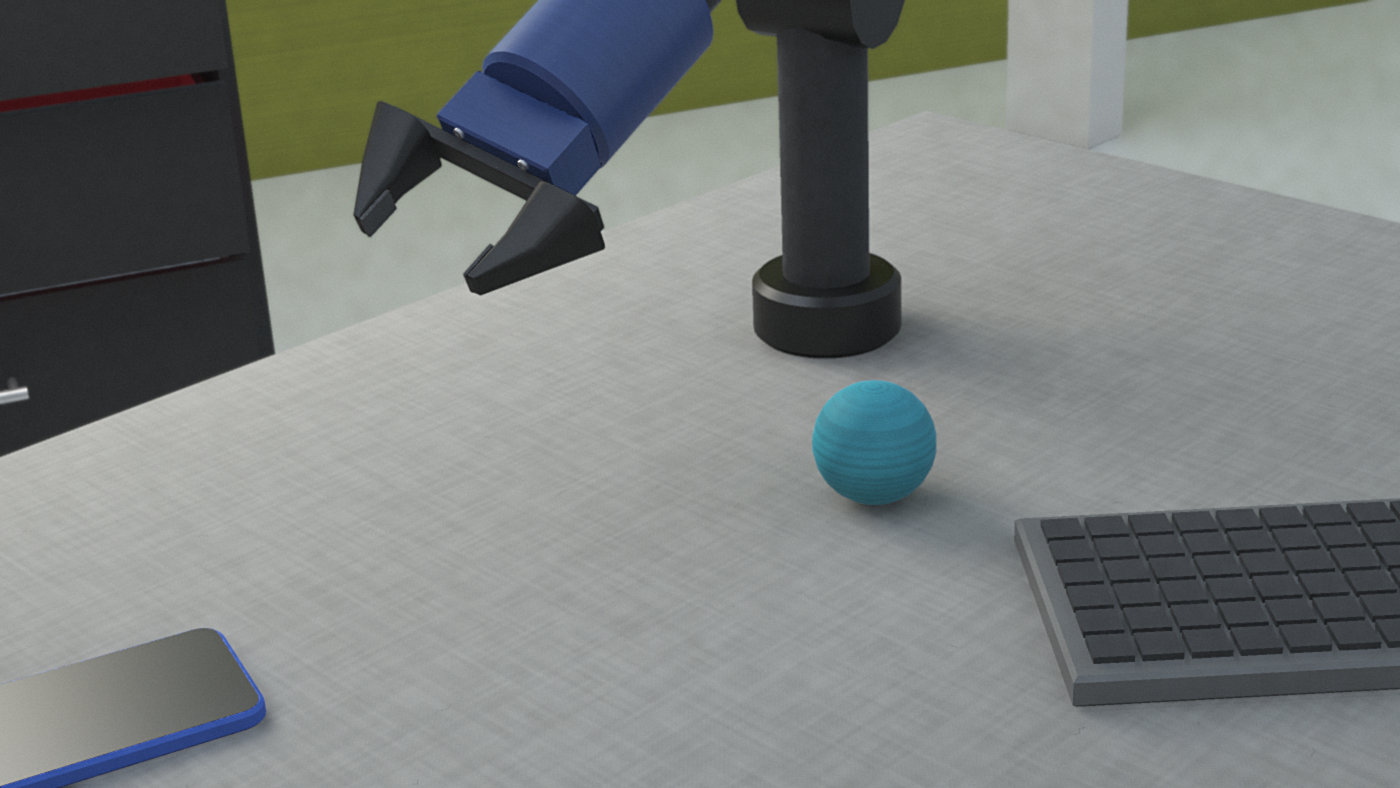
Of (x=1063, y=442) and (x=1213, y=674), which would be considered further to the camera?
(x=1063, y=442)

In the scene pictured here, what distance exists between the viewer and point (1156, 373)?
3.498ft

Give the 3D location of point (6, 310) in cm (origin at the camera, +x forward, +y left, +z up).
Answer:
(176.1, 58.9, 7.1)

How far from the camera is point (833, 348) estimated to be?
1093mm

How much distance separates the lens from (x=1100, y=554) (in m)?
0.866

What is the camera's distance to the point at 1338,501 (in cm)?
90.5

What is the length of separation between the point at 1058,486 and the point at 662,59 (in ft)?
0.917

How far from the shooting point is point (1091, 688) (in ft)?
2.590

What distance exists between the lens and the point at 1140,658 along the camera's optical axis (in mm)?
798

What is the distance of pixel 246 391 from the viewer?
3.585ft

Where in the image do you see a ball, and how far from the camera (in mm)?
[874, 442], 916 mm

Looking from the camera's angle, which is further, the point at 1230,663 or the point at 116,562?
the point at 116,562

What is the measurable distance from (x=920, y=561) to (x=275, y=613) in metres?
0.278

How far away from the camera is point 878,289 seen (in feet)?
3.590

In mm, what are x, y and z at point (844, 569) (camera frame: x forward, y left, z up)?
(897, -63, -76)

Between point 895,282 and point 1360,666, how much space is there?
0.385 meters

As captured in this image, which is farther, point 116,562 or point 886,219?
point 886,219

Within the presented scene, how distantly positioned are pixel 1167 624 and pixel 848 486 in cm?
17.0
